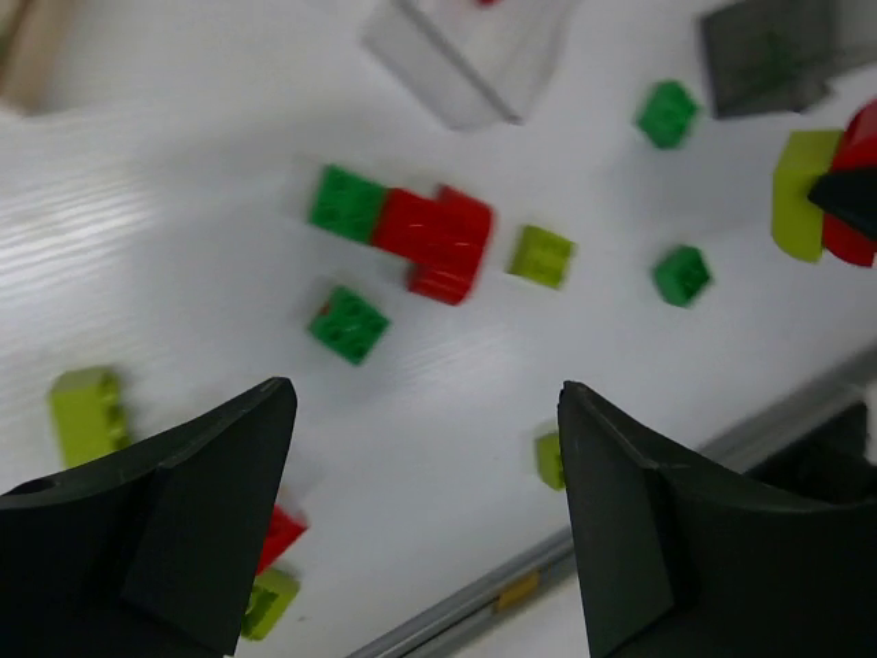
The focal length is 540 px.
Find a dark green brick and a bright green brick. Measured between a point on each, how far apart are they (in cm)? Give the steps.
Dark green brick: at (348, 204), depth ≈ 26.9 cm
Bright green brick: at (543, 254), depth ≈ 32.7 cm
Offset across the image ≈ 11.0 cm
Depth offset = 32.7 − 26.9 = 5.8 cm
Total distance = √(offset across the image² + depth offset²) = √(11.0² + 5.8²) = 12.4 cm
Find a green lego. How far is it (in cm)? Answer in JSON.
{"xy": [84, 396], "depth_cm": 22.6}
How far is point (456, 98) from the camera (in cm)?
30.1
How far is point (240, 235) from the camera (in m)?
0.268
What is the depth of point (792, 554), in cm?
4.8
